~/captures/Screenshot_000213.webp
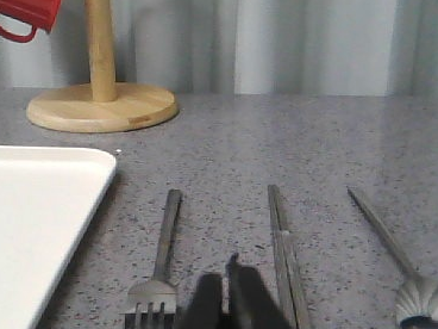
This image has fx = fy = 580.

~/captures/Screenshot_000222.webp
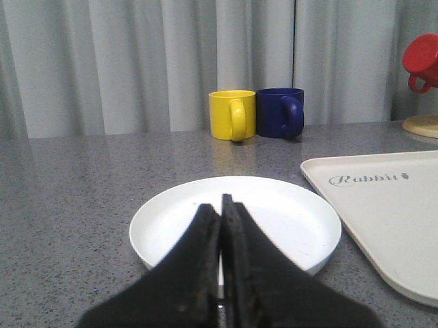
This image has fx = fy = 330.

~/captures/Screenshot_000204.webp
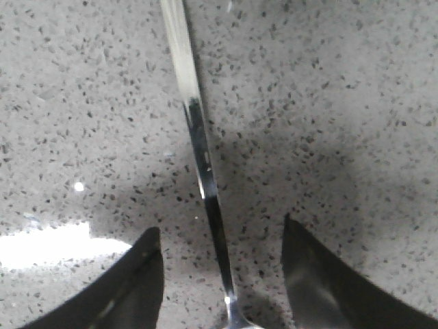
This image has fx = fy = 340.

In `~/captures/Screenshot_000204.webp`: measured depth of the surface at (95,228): 14.2 centimetres
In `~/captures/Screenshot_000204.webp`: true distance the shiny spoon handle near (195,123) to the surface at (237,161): 2.4 centimetres
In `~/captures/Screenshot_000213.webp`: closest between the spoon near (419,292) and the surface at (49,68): the spoon near (419,292)
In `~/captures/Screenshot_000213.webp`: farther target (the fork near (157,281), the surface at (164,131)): the surface at (164,131)
